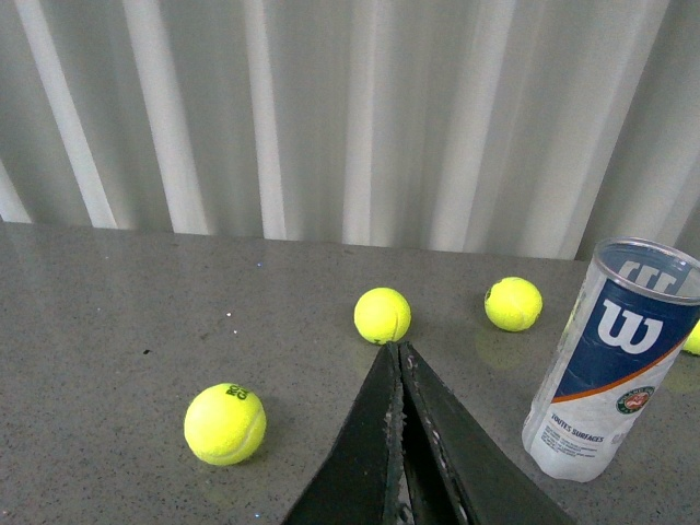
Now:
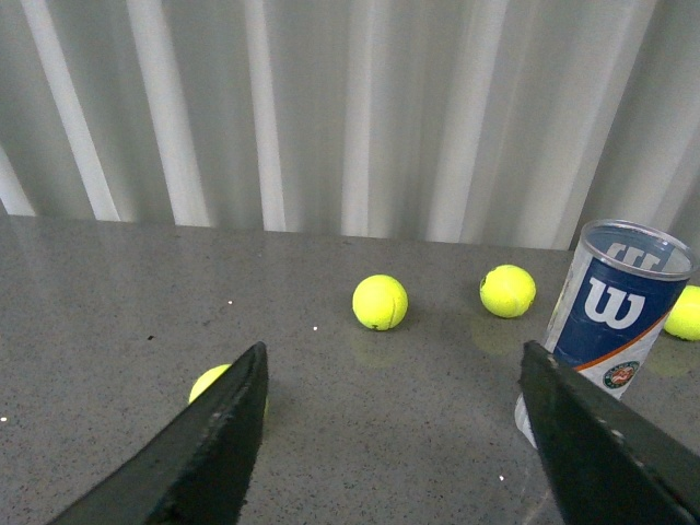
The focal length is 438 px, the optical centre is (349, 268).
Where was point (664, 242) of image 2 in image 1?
[682, 262]
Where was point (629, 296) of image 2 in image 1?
[646, 321]
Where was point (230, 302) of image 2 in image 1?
[228, 314]
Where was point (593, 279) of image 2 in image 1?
[607, 301]
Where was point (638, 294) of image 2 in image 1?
[655, 318]
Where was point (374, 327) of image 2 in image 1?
[376, 342]
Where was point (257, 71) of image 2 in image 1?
[257, 77]
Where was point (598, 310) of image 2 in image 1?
[613, 333]
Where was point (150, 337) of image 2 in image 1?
[146, 351]
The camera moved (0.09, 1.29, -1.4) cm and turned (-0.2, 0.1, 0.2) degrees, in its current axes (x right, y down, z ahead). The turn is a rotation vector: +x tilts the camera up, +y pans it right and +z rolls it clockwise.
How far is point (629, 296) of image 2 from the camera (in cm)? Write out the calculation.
In image 1: (646, 321)
Lens distortion: small
Corrected for the turn = (646, 321) rotated by (0.2, -0.1, -0.2) degrees = (645, 318)
Parallax in y = 318 - 296 = 22 px
Pixels from centre = 318 - 268 = 50 px
Depth = (focal length × move down - pixels from centre × move ahead) / parallax = (438 × 1.29 - 50 × (-1.4)) / 22 = (565.02 - (-70)) / 22 = 635.02 / 22 = 28.9 cm
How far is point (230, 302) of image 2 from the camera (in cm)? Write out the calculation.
In image 1: (228, 314)
Lens distortion: small
Corrected for the turn = (228, 314) rotated by (0.2, -0.1, -0.2) degrees = (227, 313)
Parallax in y = 313 - 302 = 11 px
Pixels from centre = 313 - 268 = 45 px
Depth = (focal length × move down - pixels from centre × move ahead) / parallax = (438 × 1.29 - 45 × (-1.4)) / 11 = (565.02 - (-63)) / 11 = 628.02 / 11 = 57.1 cm
